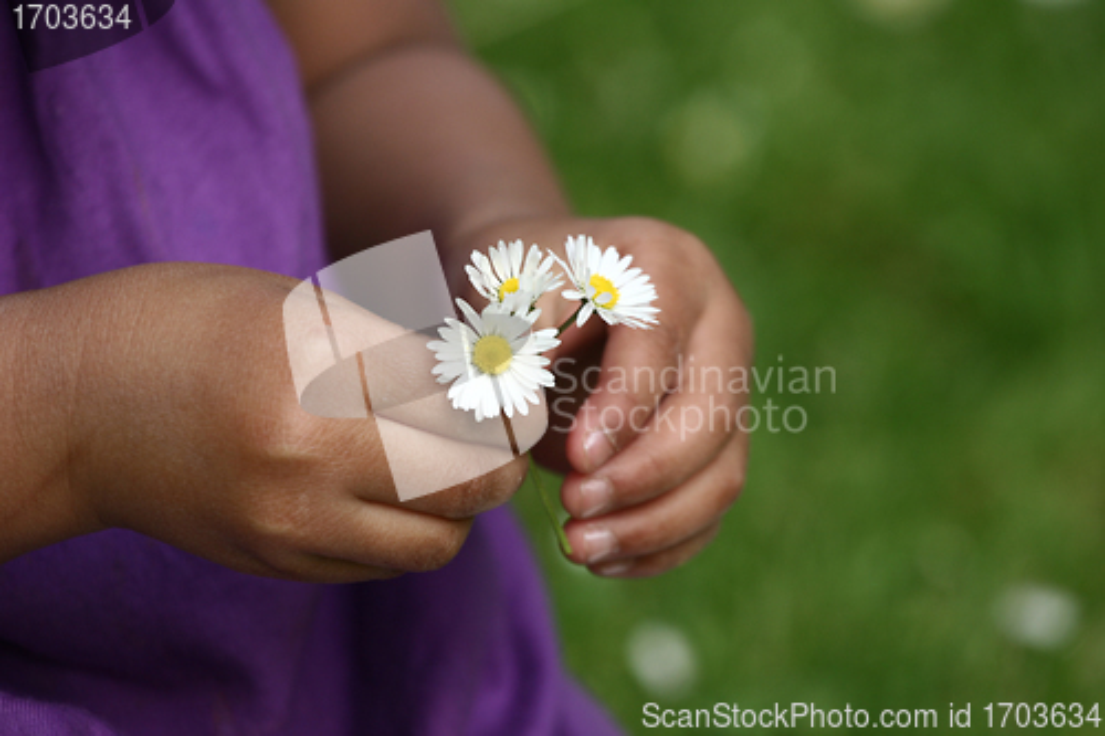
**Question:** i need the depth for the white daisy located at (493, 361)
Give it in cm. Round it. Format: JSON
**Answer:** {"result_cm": 23}

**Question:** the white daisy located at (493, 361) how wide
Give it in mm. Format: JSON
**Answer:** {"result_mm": 20}

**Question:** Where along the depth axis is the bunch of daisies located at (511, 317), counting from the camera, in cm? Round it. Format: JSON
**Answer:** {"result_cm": 23}

